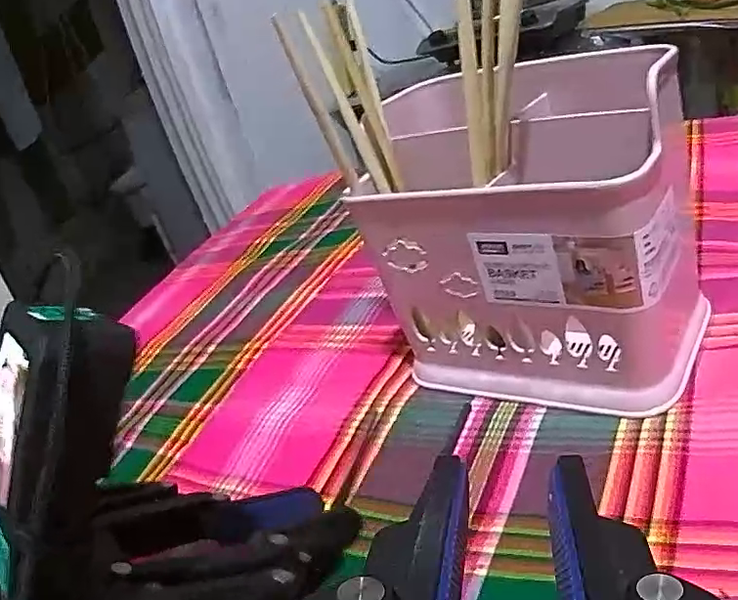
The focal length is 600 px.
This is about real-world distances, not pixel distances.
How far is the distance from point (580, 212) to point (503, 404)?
113mm

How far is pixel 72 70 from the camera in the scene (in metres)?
2.73

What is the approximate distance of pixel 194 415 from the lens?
38.2cm

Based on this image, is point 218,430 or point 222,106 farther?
point 222,106

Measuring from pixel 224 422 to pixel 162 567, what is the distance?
0.626 ft

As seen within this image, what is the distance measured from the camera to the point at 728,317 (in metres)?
0.26

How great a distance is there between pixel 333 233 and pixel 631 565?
508 mm

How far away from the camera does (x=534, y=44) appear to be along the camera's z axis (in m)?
1.13

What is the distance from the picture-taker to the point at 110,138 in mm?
3002

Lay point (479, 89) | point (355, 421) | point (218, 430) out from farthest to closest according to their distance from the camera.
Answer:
point (218, 430) → point (355, 421) → point (479, 89)

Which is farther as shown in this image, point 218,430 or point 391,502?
point 218,430

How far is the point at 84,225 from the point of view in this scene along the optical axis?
9.988ft

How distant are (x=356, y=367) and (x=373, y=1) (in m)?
1.43

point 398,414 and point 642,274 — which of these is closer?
point 642,274

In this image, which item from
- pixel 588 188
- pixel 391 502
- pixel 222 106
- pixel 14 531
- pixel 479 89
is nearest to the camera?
pixel 14 531

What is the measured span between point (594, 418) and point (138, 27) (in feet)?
4.47

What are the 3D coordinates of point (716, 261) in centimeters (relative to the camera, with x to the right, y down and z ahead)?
(20.0, -2.4, 30.7)

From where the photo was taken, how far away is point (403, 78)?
1395 mm

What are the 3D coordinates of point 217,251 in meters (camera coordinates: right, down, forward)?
(-0.171, -0.054, 0.661)

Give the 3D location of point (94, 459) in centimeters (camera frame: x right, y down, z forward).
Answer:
(-7.4, 4.0, 14.3)

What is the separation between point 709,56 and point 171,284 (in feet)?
4.14

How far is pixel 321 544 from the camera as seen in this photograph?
222 millimetres

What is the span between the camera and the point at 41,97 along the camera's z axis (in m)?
2.60
